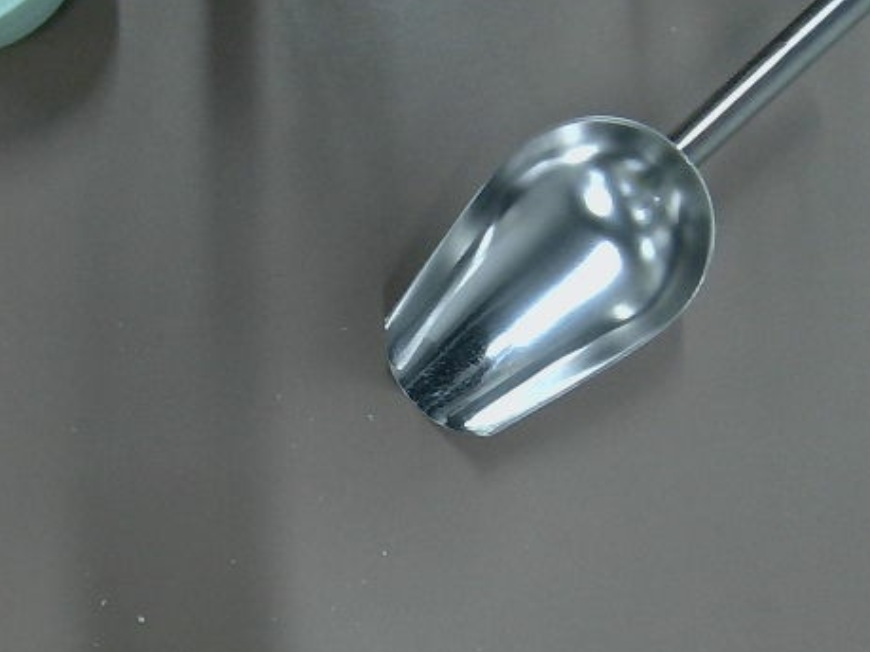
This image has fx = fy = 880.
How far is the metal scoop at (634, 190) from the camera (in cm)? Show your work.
Actual size ~ 8.1 cm
Endpoints: (568, 124), (708, 263)
Size in the image = sqrt((708 - 568)**2 + (263 - 124)**2) = 197 px
Distance = focal length * actual size / size in the image = 880 * 8.1 / 197 = 36.2 cm
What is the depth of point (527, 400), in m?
0.377
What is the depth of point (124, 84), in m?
0.415
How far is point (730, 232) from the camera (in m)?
0.394
